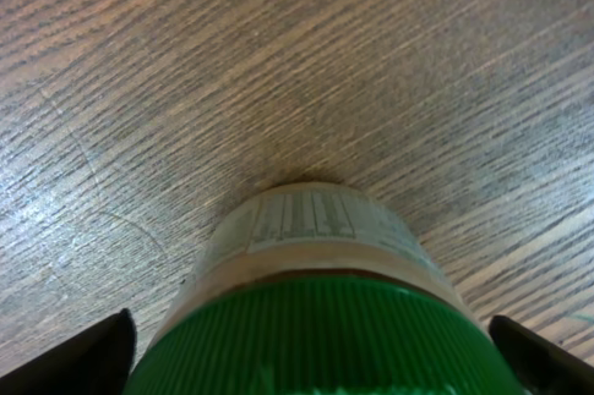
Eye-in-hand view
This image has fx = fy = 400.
Tell the distance of the fingers tips to the ribbed green lid at x=317, y=341. Measure in cm.
3.9 centimeters
